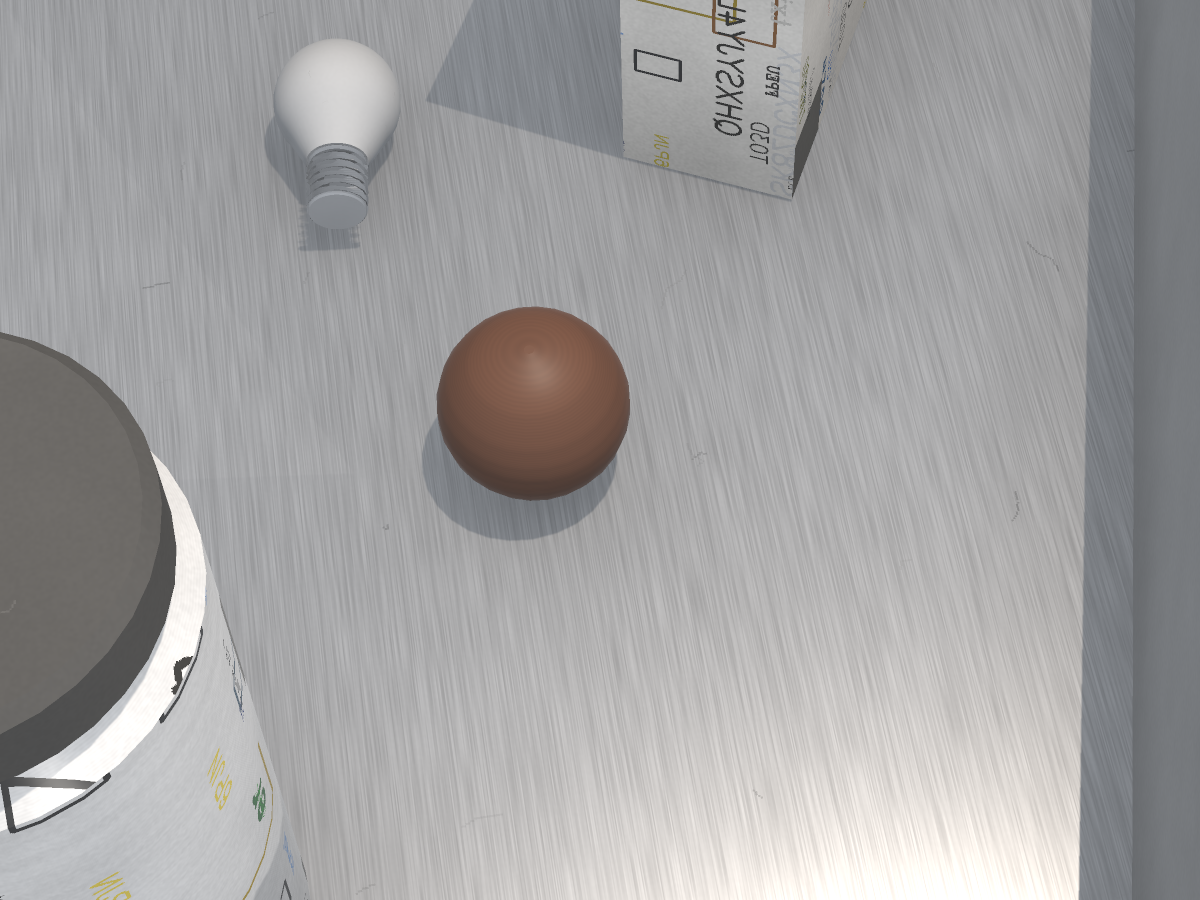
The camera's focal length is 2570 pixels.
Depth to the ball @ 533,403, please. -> 44.3 cm
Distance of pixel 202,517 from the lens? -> 47.0 cm
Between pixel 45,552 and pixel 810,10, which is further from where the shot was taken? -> pixel 810,10
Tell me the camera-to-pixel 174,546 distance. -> 32.0 cm
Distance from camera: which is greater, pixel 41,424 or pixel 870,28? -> pixel 870,28
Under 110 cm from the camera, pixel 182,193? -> yes
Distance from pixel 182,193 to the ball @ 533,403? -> 10.6 cm
